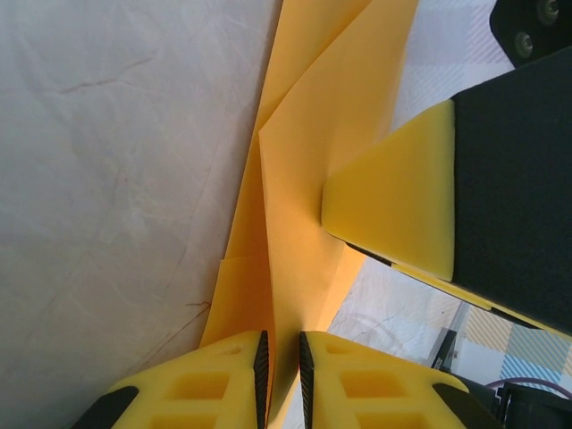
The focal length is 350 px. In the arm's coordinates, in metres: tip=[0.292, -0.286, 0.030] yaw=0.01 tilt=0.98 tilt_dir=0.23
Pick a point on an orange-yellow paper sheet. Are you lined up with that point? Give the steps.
Orange-yellow paper sheet: at (287, 274)
Where the gripper would land if lowered vertically: (273, 344)
Offset right in the picture ≈ 0.012 m
Offset up in the picture ≈ 0.015 m
Picture right, in the arm's axes = (cos(yaw), sin(yaw)) = (cos(0.01), sin(0.01)) = (1.000, 0.010)
Picture up, in the arm's axes = (-sin(yaw), cos(yaw)) = (-0.010, 1.000)
Move = offset right × picture right + offset up × picture up = 0.012 × (1.000, 0.010) + 0.015 × (-0.010, 1.000) = (0.012, 0.015) m
Goal = tip + move = (0.292, -0.286) + (0.012, 0.015) = (0.304, -0.271) m
Length of the move = √(0.012² + 0.015²) = 0.019 m
Lined up (within 0.02 m)? 0.019 < 0.02, so yes
